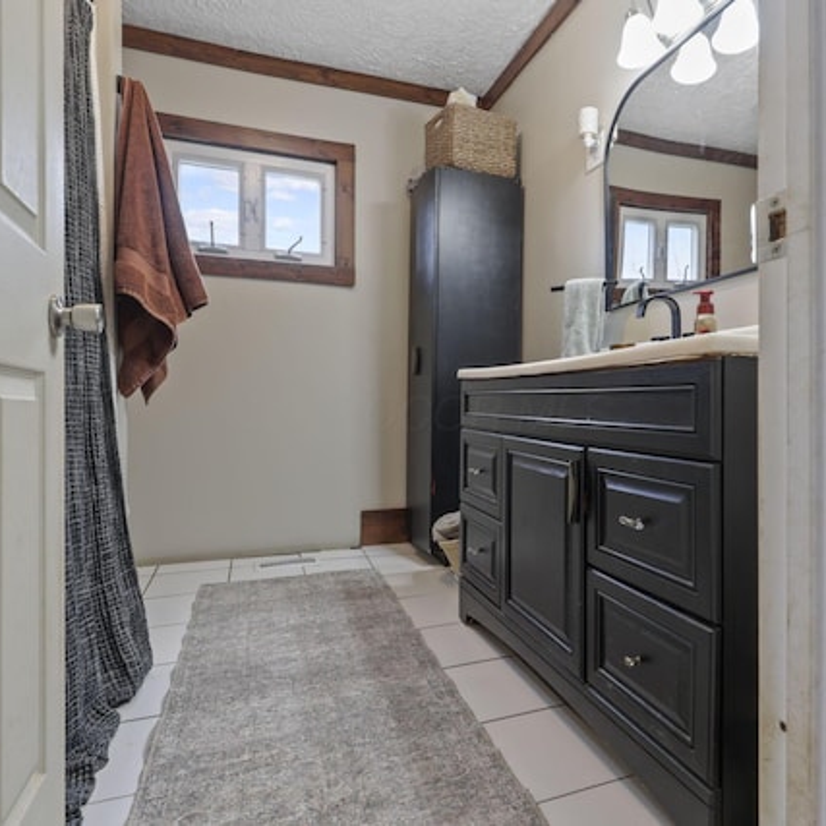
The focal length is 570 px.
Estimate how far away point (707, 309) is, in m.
1.55
